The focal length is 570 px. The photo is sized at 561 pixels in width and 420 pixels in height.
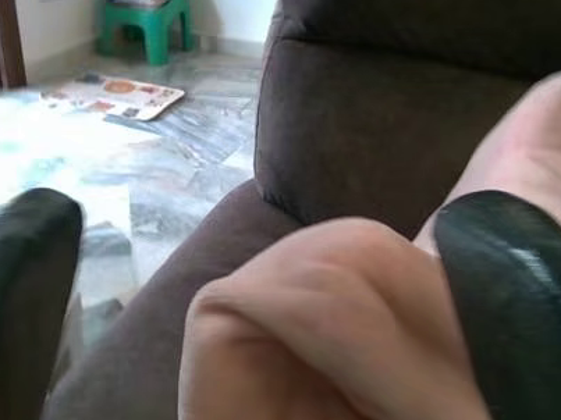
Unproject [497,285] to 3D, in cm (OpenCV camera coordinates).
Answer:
(3.0, 1.0, 8.3)

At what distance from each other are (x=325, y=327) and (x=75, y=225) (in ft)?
0.21

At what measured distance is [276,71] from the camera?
61.6 centimetres

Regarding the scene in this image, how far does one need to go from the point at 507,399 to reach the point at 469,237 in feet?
0.08

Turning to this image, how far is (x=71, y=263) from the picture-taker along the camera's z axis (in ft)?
0.31

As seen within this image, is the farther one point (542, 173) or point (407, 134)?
point (407, 134)

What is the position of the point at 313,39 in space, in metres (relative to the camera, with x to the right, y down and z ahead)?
(0.034, -0.181, 0.592)

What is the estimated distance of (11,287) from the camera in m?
0.07

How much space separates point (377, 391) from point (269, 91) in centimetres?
52.1

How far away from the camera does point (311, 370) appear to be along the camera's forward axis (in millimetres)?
144

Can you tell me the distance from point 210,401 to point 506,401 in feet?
0.26

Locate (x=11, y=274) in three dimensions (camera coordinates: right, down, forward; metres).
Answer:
(-0.034, 0.008, 0.068)

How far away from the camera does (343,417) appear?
144mm

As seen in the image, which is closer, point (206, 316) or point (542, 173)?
point (206, 316)

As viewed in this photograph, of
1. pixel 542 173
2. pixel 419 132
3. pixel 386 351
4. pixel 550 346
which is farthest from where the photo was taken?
pixel 419 132

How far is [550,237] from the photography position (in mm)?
80

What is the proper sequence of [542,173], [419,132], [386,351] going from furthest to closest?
[419,132], [542,173], [386,351]

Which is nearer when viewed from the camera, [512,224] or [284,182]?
[512,224]

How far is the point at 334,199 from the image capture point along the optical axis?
1.928 ft

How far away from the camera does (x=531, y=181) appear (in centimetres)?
32.4

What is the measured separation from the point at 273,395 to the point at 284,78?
1.633ft

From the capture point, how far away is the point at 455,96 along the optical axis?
55.4 cm

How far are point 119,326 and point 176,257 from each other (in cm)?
11.9
